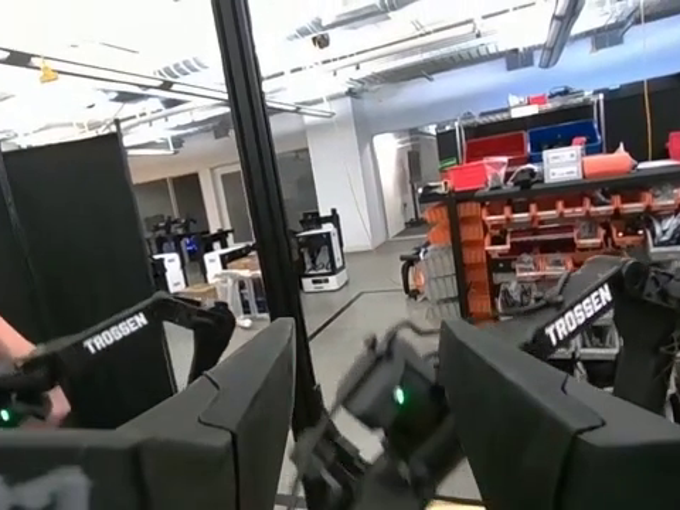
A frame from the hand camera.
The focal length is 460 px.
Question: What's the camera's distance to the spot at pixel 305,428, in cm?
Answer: 59.2 centimeters

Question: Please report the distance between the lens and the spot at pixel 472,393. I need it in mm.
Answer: 87 millimeters

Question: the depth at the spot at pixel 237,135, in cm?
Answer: 54.6 centimeters

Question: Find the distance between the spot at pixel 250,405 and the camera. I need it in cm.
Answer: 6.4 centimeters

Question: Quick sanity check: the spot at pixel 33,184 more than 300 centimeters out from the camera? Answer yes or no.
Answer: no

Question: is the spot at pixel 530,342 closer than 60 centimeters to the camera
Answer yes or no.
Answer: yes

